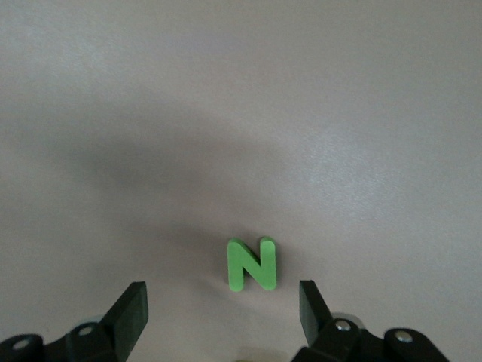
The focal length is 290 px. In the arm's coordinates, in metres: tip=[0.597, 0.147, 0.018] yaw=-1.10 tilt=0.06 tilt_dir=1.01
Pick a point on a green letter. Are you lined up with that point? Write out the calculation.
Green letter: pixel (251, 265)
Going straight down, the gripper lands at: (225, 277)
Error right in the picture ≈ 0.017 m
Error up in the picture ≈ 0.008 m
Picture right, in the arm's axes = (cos(yaw), sin(yaw)) = (cos(-1.10), sin(-1.10)) = (0.454, -0.891)
Picture up, in the arm's axes = (-sin(yaw), cos(yaw)) = (0.891, 0.454)
Move = error right × picture right + error up × picture up = 0.017 × (0.454, -0.891) + 0.008 × (0.891, 0.454) = (0.015, -0.012) m
Goal = tip + move = (0.597, 0.147) + (0.015, -0.012) = (0.612, 0.135) m
Distance to move = √(0.015² + (-0.012)²) = 0.019 m
Lined up (within 0.02 m)? 0.019 < 0.02, so yes
